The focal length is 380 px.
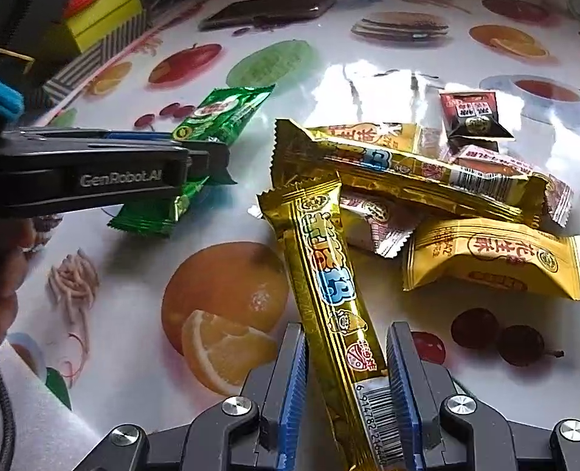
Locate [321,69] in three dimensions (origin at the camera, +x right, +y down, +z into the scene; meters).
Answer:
(0.022, -0.133, 0.279)

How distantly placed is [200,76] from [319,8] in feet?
0.514

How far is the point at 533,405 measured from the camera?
106 mm

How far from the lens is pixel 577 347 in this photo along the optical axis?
0.112 m

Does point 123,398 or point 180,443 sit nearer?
point 180,443

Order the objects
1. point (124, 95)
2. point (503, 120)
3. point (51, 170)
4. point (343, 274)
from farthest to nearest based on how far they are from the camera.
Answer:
point (124, 95) > point (503, 120) > point (343, 274) > point (51, 170)

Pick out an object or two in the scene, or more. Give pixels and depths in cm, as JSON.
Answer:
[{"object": "light gold foil bar", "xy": [333, 310], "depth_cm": 12.0}]

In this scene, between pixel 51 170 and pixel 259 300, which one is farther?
pixel 259 300

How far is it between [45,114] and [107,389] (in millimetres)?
434

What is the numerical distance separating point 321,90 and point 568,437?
0.841 feet

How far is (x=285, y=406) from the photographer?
0.082 m

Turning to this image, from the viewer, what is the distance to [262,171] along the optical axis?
21.7 cm

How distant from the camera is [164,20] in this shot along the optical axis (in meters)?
0.511

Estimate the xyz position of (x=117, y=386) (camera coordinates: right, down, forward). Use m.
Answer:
(-0.086, 0.071, 0.157)

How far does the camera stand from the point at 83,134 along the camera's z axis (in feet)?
0.577

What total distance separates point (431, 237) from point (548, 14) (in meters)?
0.377

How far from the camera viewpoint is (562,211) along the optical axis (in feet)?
0.456

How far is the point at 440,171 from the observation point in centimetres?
14.9
